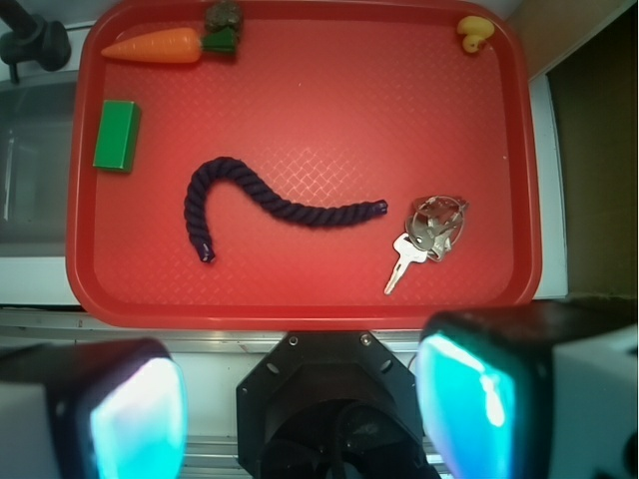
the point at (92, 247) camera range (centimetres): 27
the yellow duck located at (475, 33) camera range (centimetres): 29
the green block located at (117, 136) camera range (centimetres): 27
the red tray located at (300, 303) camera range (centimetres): 28
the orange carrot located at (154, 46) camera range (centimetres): 27
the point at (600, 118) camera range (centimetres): 25
